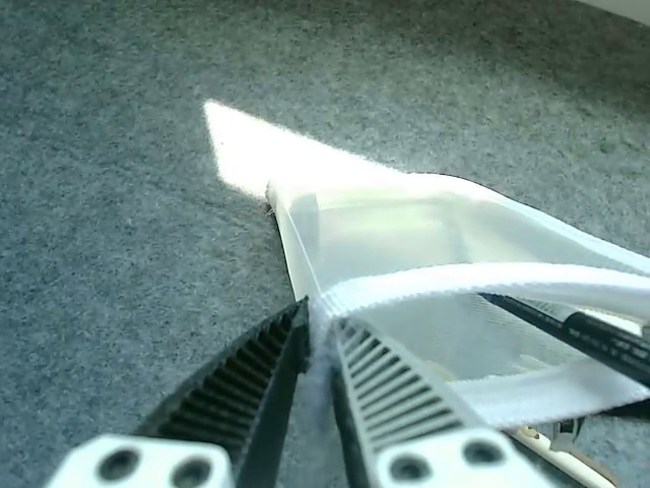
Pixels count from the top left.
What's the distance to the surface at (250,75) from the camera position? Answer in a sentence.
It's roughly 34.2 cm from the lens.

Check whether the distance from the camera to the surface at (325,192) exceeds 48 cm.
Nope.

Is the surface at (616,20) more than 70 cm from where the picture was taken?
Nope.

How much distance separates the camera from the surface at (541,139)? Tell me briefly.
About 34.0 cm from the camera.

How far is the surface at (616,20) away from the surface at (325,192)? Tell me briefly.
About 30.7 cm apart.

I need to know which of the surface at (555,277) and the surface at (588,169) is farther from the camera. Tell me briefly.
The surface at (588,169), by depth.

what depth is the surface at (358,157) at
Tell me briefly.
32.3 cm, roughly.

